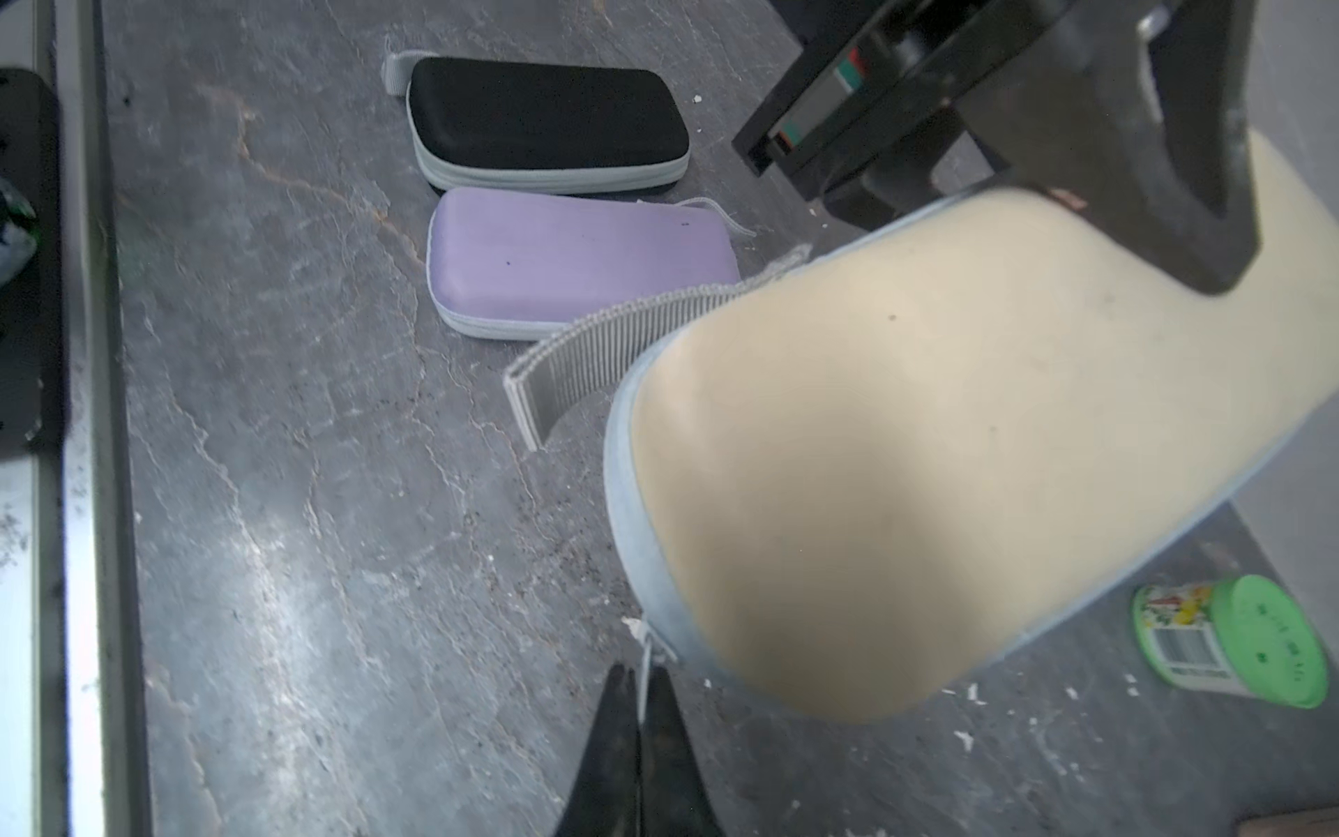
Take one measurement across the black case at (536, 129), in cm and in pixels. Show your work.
Physical span ≈ 17.0 cm
Opposite edges: (408, 121), (689, 139)
Span in the image = √((689 - 408)² + (139 - 121)²) = 282 px
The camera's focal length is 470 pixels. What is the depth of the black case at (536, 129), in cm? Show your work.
Depth = focal length × physical span / span in the image = 470 × 17.0 / 282 = 28.3 cm
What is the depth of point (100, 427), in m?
0.202
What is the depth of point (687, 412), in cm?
8.1
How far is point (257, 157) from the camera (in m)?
0.262
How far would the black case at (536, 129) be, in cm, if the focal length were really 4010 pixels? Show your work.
Depth = focal length × physical span / span in the image = 4010 × 17.0 / 282 = 241.7 cm
